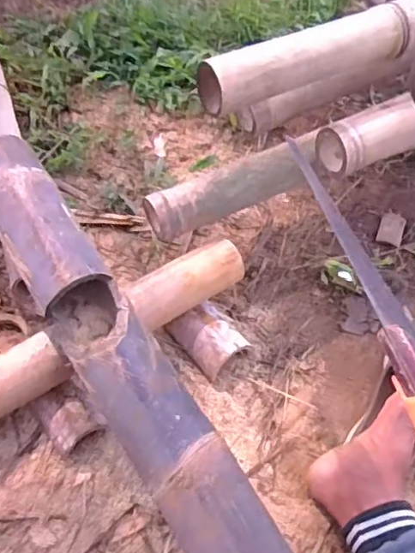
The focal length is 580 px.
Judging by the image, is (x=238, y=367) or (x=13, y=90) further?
(x=13, y=90)

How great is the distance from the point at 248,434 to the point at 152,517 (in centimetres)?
17.2

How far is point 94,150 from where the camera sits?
1144mm

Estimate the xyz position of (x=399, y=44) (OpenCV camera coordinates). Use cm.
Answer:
(25.5, -30.5, 80.5)

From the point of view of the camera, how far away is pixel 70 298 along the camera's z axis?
75.6 cm

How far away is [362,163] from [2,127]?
612 mm

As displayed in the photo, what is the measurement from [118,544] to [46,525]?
9.2cm

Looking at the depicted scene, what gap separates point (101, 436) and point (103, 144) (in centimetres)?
61.5

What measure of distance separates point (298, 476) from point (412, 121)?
1.674ft

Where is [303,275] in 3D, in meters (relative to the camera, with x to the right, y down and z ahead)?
(0.159, 0.002, 0.975)

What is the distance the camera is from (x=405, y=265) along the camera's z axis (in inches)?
39.54

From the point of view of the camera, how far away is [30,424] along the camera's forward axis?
76.3 centimetres

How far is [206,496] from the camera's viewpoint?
0.574 metres

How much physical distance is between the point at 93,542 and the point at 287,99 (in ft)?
2.176

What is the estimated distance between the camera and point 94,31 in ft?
4.304

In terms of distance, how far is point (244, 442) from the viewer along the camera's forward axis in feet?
2.530

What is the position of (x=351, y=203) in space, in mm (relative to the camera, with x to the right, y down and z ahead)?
(267, -132, 1098)

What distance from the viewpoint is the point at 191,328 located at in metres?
0.843

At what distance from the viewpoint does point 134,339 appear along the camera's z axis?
65.8 cm
